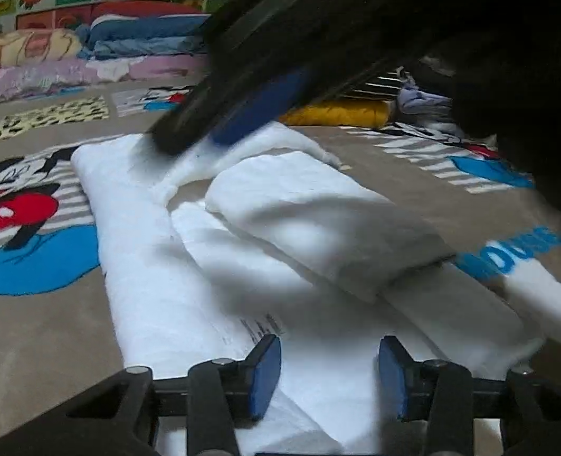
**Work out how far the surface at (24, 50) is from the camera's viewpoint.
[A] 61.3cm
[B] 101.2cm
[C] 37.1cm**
[B] 101.2cm

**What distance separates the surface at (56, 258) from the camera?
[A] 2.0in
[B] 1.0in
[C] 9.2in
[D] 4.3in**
[C] 9.2in

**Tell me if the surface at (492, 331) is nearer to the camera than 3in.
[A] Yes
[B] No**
[B] No

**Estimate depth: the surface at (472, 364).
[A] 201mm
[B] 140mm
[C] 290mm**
[B] 140mm

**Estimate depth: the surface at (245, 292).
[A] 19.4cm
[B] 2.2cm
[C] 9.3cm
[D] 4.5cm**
[A] 19.4cm

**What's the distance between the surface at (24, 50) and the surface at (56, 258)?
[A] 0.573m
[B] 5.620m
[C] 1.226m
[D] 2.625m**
[C] 1.226m

